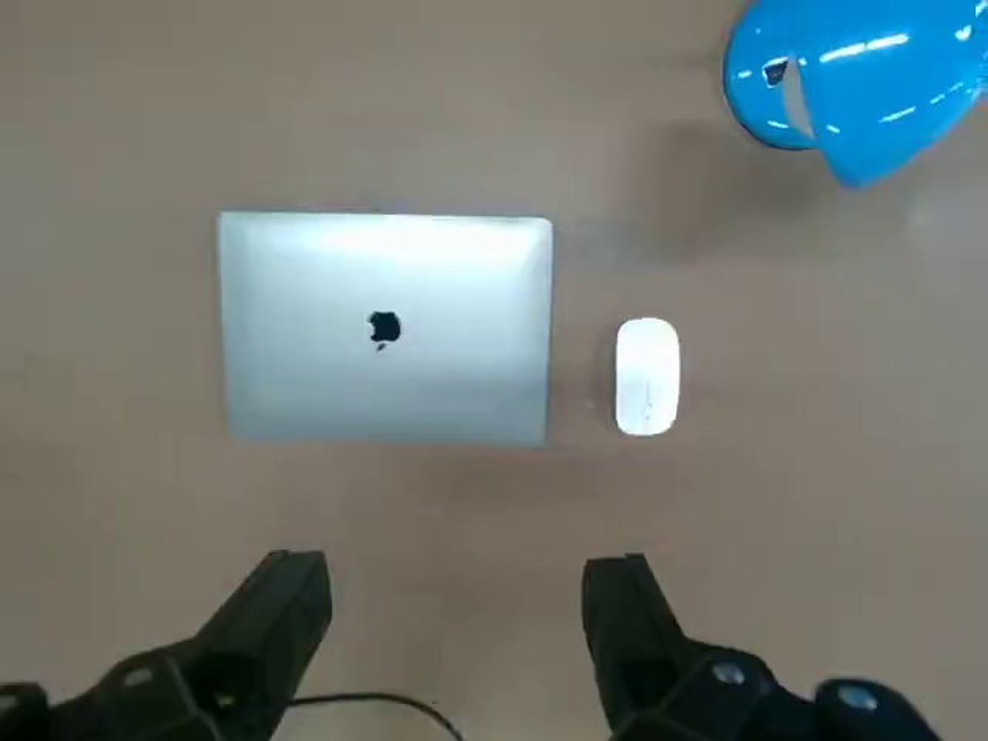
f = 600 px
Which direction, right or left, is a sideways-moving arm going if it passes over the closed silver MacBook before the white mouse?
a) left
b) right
b) right
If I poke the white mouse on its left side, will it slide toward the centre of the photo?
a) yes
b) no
b) no
